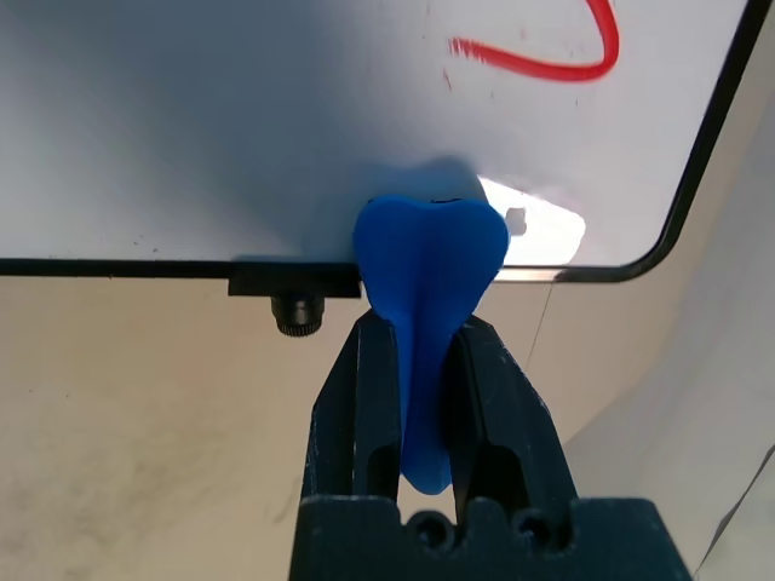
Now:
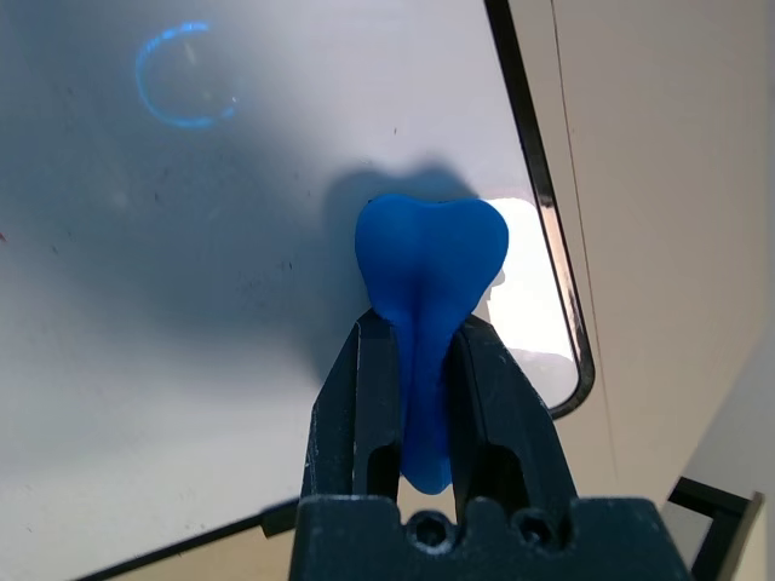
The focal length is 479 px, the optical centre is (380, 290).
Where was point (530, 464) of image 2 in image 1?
on the gripper
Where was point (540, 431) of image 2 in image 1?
on the gripper
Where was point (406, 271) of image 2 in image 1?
moved
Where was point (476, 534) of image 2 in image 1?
on the gripper
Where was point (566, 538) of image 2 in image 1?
on the gripper
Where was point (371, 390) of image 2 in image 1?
on the gripper
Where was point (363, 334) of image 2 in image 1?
on the gripper
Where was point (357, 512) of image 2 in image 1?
on the gripper
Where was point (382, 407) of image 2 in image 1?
on the gripper
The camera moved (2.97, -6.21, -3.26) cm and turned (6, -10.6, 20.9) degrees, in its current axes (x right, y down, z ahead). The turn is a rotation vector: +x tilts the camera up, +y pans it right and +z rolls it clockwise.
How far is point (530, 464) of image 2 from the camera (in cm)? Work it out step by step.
Same point in image 1: it moves with the camera, so can't triangulate
Depth by eye ~ 7.6 cm
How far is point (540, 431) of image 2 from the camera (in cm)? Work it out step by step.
Same point in image 1: it moves with the camera, so can't triangulate
Depth by eye ~ 8.3 cm
